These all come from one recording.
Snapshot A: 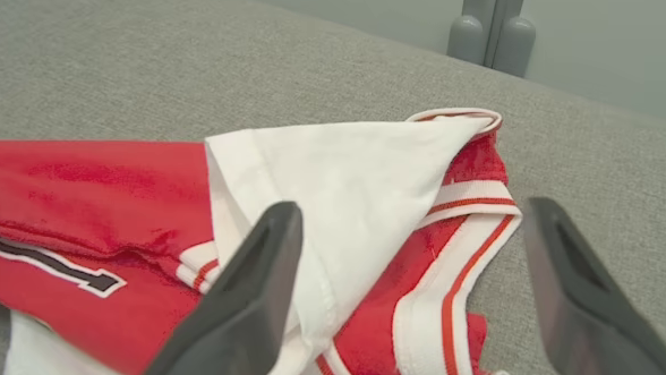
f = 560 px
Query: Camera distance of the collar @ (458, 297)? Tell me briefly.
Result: Roughly 0.189m.
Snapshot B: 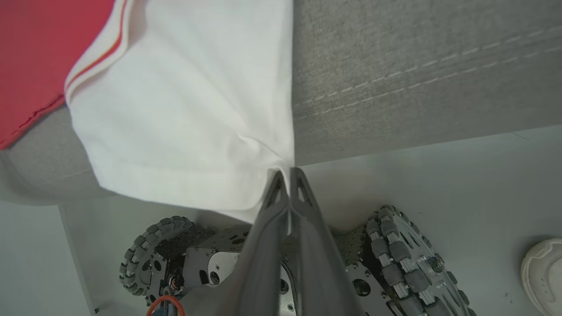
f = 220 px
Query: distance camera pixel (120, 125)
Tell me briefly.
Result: Close to 0.141m.
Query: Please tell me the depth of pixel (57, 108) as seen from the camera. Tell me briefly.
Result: Roughly 0.163m from the viewpoint.
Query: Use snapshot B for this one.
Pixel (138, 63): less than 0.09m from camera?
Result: No
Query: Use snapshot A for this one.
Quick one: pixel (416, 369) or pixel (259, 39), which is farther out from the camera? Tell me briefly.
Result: Pixel (259, 39) is farther.
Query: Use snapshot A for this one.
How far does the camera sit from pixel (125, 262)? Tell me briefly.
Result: The camera is 0.218m from pixel (125, 262).
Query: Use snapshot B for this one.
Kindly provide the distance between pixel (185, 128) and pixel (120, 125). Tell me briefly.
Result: Around 0.053m, point to point.
